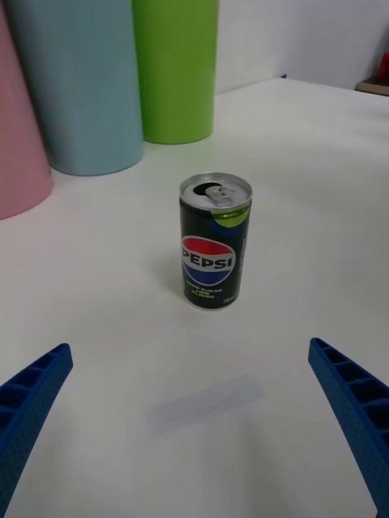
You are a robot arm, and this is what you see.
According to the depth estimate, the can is 23 cm from the camera.
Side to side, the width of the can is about 5 cm.
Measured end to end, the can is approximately 11 cm.
